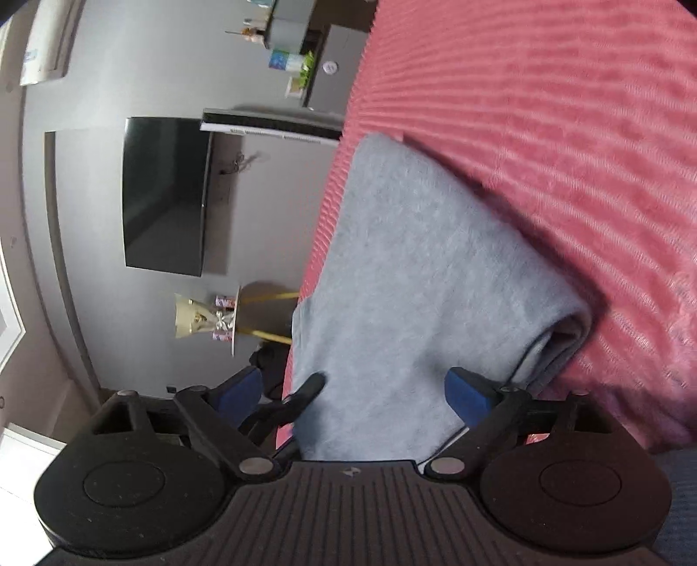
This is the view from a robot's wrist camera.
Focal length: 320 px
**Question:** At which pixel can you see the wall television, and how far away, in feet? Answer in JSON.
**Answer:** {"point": [165, 196], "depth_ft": 5.6}

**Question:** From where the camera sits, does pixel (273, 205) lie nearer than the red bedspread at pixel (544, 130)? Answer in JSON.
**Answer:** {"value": false}

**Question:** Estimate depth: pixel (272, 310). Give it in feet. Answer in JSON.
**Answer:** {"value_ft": 7.7}

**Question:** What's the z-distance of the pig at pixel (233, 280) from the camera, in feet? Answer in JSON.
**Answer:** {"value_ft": null}

